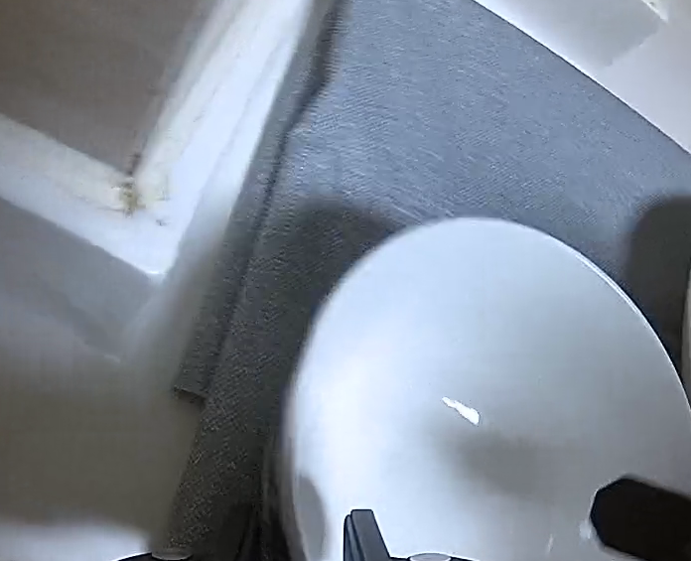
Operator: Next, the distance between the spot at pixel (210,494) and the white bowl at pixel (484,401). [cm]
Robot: 7.1cm
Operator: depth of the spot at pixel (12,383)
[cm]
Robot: 15.6cm
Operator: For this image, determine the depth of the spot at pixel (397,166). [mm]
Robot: 226mm
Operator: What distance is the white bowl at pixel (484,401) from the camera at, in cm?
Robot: 18.2cm
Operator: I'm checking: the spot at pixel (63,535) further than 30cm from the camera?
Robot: no
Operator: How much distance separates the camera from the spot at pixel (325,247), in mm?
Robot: 204mm
